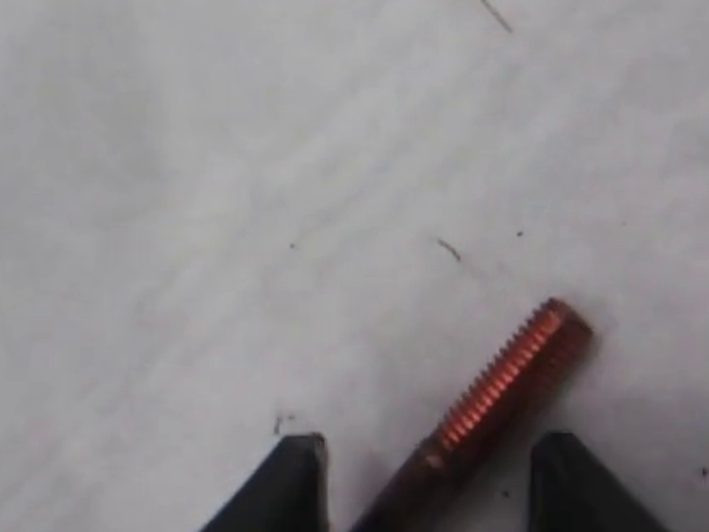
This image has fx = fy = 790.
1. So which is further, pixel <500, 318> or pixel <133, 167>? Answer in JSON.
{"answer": "pixel <133, 167>"}
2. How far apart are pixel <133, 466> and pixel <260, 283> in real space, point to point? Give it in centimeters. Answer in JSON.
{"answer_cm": 4.6}
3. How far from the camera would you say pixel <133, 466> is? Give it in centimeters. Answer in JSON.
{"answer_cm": 15.8}
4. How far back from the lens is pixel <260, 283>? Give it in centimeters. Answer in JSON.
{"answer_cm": 14.4}
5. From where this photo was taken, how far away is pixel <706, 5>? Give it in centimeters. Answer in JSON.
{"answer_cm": 10.9}
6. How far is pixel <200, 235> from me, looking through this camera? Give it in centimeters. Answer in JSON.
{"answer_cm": 14.9}
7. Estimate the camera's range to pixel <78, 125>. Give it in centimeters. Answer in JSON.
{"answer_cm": 16.2}
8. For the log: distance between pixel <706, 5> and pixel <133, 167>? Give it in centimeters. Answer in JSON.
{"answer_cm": 10.5}
